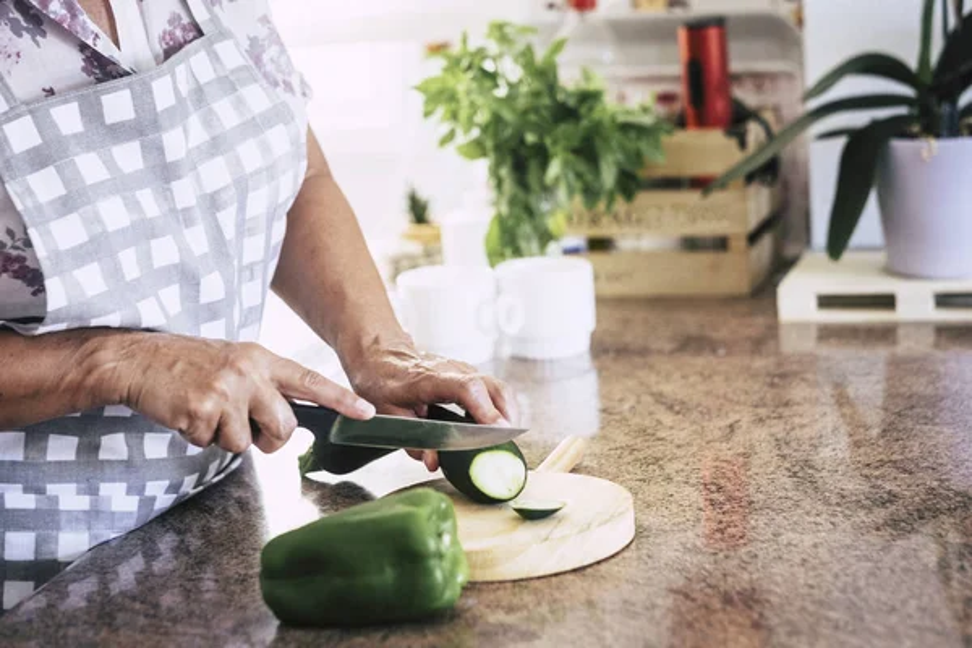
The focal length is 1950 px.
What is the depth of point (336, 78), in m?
2.652
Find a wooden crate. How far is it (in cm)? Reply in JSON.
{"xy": [687, 225], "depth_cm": 219.3}
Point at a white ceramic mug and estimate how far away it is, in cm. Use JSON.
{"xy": [449, 311], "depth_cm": 190.4}
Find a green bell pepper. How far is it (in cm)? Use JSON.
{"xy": [368, 564], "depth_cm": 128.2}
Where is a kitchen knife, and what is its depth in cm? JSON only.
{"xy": [391, 434], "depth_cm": 143.4}
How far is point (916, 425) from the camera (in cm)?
159.3
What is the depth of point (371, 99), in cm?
264.7
